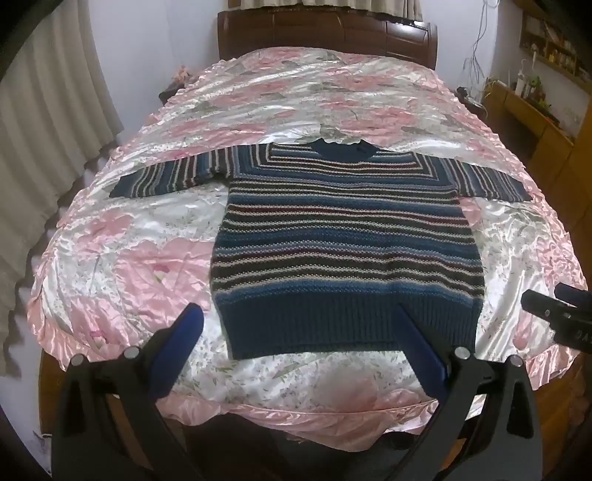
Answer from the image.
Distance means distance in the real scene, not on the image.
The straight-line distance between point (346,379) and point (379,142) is 0.636 metres.
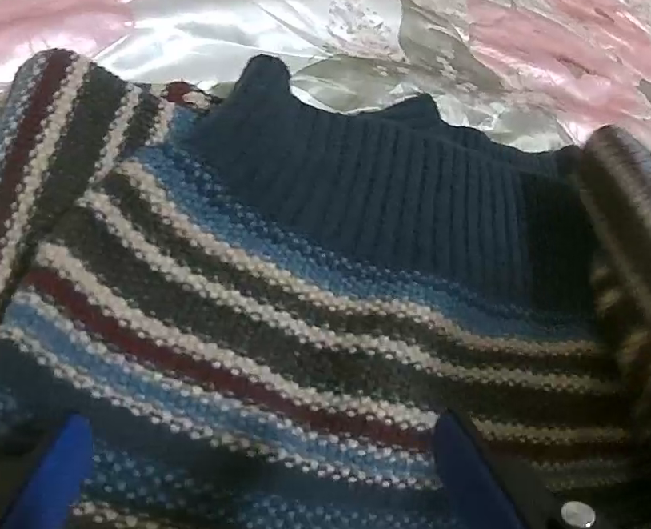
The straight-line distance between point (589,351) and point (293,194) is 0.162 metres.
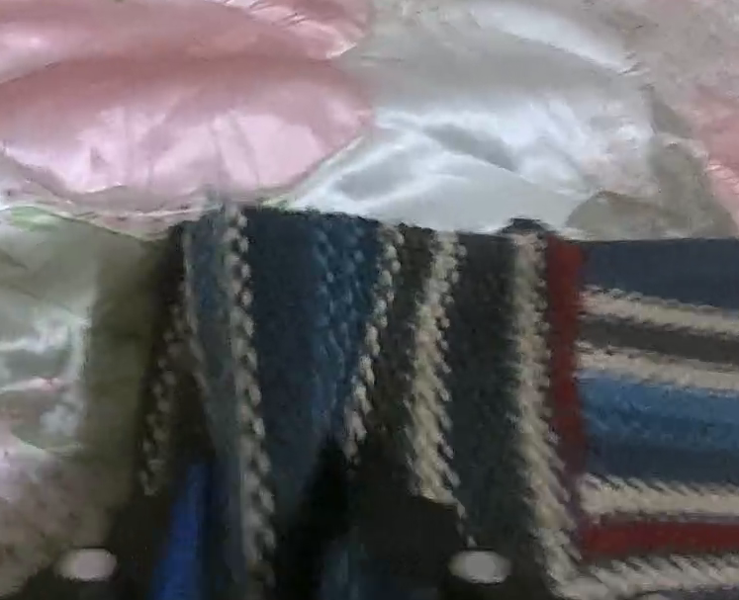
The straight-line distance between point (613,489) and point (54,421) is 0.139 metres.
